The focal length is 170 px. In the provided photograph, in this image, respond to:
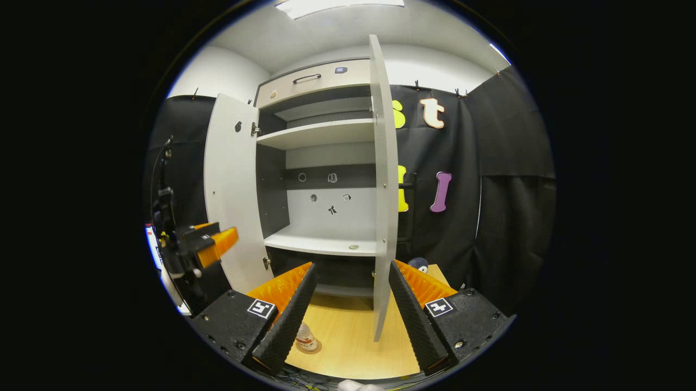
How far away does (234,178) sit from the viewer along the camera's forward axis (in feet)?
1.40

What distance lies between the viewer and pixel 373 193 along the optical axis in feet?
2.27

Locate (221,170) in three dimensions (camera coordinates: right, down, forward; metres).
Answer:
(-0.385, -0.132, 0.366)

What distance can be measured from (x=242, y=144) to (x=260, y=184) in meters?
0.20

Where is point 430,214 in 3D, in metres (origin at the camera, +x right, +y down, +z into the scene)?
(0.510, 0.040, 0.934)

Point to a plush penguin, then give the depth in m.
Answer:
(418,264), 0.578 m

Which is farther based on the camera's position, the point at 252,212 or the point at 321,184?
the point at 321,184

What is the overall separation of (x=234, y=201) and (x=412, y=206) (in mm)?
896

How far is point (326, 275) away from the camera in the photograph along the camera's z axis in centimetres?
63.9

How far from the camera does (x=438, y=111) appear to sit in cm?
75.0

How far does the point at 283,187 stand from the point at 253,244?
1.106ft

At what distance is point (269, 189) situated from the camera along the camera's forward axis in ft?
2.07

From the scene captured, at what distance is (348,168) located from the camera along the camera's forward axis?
0.68 metres

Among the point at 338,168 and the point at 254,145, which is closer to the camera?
the point at 254,145

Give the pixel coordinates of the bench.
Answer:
(353, 347)

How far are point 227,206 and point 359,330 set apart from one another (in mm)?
656

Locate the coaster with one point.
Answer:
[318, 348]

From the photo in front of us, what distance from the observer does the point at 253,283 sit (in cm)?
48.1

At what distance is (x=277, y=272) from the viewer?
64.5 centimetres

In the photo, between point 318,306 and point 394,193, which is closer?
point 394,193
